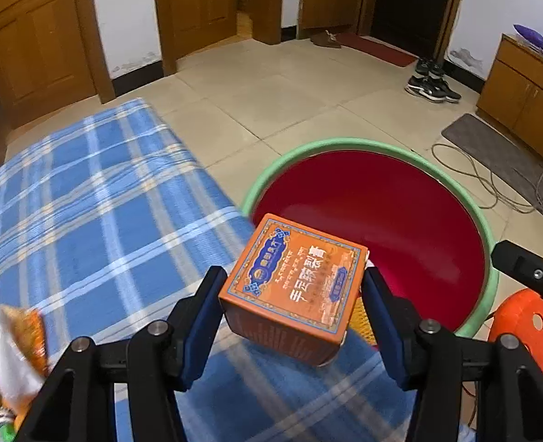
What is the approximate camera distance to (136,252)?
0.659 ft

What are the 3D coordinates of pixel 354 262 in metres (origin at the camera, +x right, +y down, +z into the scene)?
(0.032, 0.017, 0.108)

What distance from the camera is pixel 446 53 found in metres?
1.700

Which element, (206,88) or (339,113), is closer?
(339,113)

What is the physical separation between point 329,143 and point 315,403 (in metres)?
0.250

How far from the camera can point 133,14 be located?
45.57 inches

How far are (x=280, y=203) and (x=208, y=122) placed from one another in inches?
43.23

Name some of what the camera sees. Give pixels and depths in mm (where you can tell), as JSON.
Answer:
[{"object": "crumpled snack wrapper", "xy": [8, 350]}, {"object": "orange box", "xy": [294, 286], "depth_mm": 103}, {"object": "blue plaid cover", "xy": [85, 208], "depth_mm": 225}]

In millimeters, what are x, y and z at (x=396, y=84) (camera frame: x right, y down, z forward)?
(802, -885, 1561)

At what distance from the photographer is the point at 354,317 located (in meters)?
0.403

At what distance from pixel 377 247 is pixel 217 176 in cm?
75.9

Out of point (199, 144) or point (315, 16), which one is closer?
point (199, 144)

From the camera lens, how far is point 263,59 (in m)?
1.738

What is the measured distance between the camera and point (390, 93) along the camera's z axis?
1.471 metres

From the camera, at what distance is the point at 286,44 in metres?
1.952

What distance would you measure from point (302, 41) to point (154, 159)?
2.287 m

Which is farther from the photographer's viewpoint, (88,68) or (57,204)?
(88,68)

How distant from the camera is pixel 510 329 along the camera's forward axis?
0.251 metres
